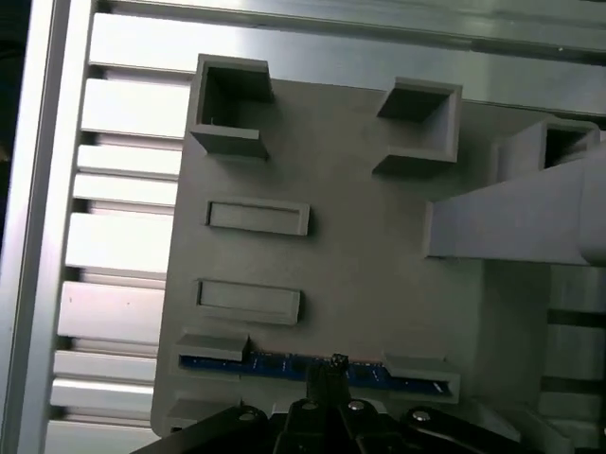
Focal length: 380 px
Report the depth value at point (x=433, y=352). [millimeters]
210 millimeters
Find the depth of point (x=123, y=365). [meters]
0.213 meters
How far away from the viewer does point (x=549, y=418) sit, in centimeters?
21.9 centimeters
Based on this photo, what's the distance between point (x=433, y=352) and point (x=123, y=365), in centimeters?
17.6 centimeters
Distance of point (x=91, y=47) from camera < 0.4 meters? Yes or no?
yes
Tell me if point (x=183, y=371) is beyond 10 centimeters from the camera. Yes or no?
yes
